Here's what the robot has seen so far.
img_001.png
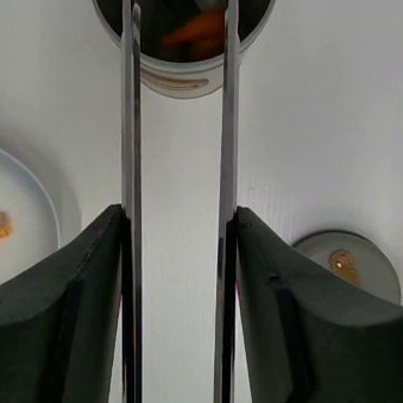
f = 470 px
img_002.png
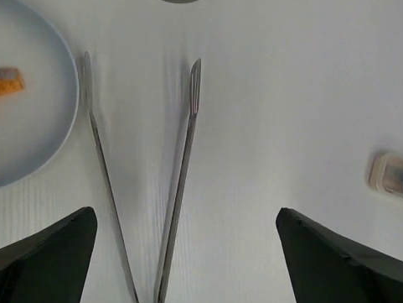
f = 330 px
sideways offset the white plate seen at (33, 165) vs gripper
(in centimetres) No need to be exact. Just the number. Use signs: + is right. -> -14
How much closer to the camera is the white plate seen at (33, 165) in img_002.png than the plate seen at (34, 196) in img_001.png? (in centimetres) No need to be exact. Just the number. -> 10
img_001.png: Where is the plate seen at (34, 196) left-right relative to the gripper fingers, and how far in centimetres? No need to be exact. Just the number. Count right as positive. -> -13
